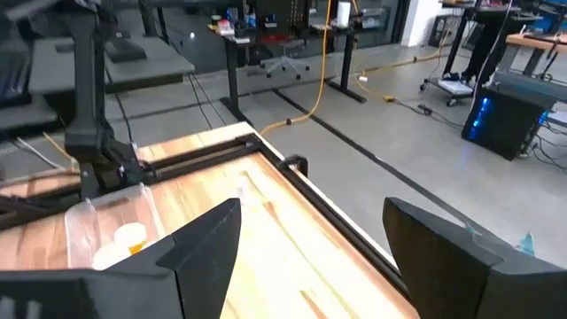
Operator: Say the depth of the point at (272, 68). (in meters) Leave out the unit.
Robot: 4.00
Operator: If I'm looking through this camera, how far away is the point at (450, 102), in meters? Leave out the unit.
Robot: 3.38
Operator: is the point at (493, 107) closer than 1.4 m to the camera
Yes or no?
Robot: No.
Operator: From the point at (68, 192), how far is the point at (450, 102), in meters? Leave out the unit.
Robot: 3.73
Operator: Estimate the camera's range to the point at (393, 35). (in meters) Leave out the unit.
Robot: 5.34
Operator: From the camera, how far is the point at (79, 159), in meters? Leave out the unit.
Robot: 0.56
